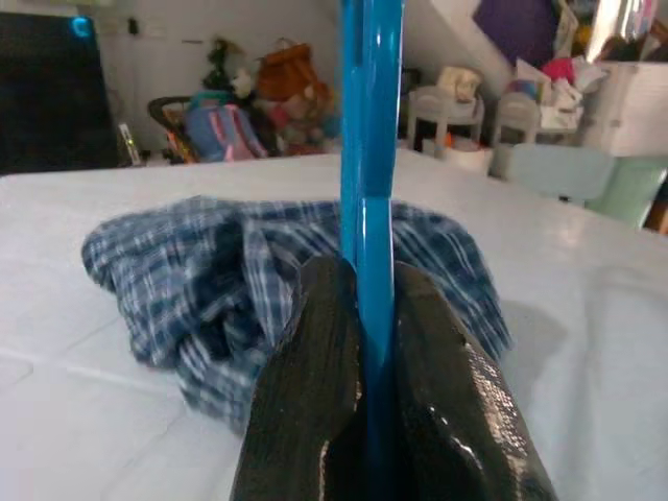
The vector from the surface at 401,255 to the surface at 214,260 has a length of 0.124 metres.
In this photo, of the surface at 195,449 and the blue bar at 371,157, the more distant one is the surface at 195,449.
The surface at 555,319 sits 0.374 metres from the camera.
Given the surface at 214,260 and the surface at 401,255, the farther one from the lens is the surface at 401,255.
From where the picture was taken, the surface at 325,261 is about 0.088 metres away.
